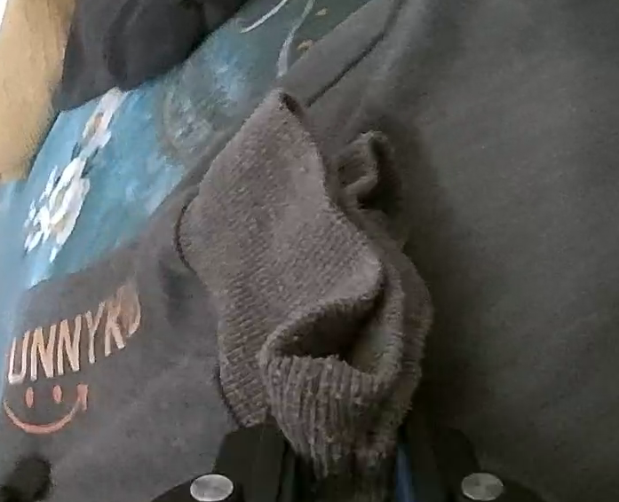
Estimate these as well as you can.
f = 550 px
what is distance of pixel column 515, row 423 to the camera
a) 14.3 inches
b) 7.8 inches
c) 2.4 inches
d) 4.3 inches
d

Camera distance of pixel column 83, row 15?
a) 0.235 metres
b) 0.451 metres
b

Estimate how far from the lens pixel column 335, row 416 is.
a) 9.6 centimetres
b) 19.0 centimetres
a

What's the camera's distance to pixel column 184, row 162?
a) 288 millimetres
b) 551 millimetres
a

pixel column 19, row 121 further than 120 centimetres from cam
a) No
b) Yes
a

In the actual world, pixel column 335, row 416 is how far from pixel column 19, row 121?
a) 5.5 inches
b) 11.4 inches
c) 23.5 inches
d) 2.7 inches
c

